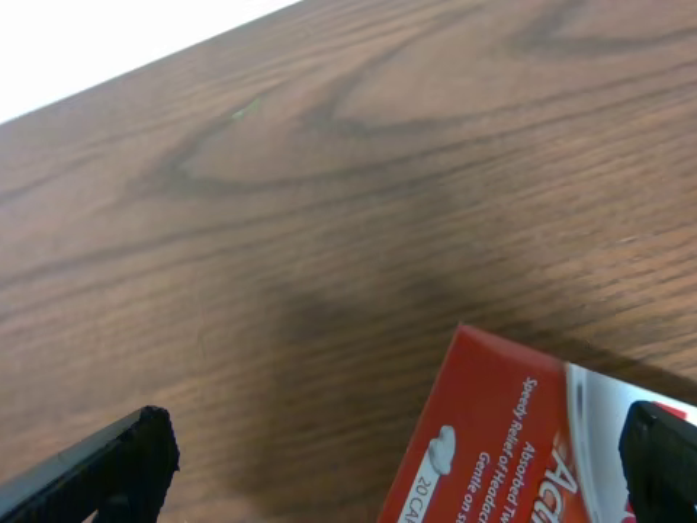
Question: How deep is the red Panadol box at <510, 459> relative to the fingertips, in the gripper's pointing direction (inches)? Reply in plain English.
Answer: Moving straight along its axis, the tool tip reaches the level of the red Panadol box at <510, 459> after 0.7 in.

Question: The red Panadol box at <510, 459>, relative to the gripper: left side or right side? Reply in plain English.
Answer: Compared with the jaws, the red Panadol box at <510, 459> is off to the right.

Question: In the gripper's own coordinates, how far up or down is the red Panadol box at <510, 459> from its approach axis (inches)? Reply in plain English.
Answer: The gripper's vertical error to the red Panadol box at <510, 459>, expressed in its own frame, is 1.1 in down.

